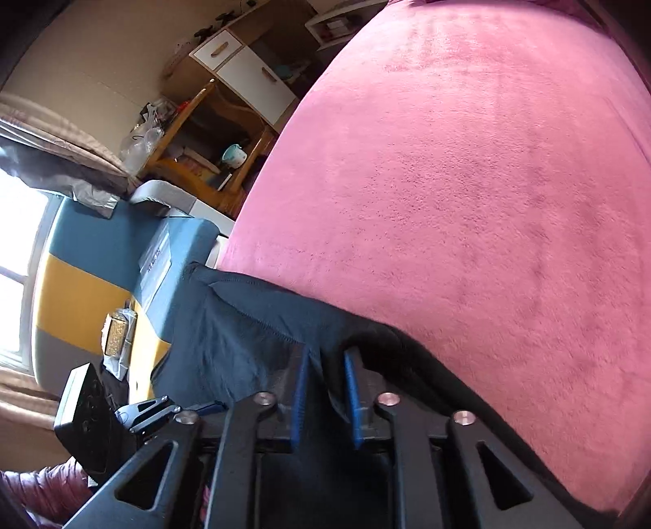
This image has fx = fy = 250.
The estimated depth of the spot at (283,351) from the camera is 17cm.
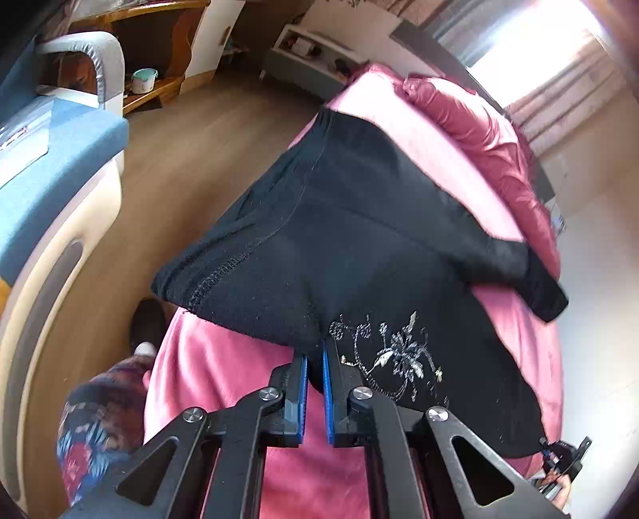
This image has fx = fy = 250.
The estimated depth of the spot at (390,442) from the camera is 5cm.
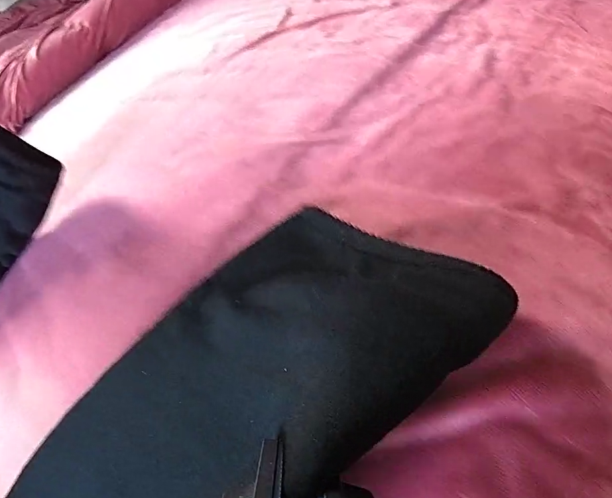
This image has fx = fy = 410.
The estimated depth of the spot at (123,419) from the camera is 15cm.
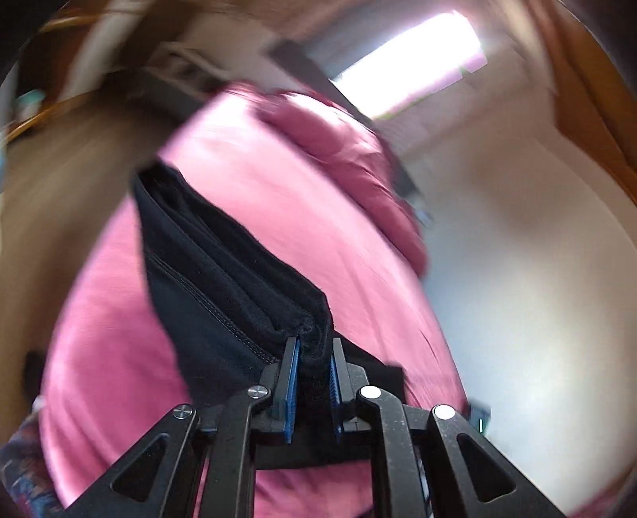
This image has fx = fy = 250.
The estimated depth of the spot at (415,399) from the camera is 57cm.
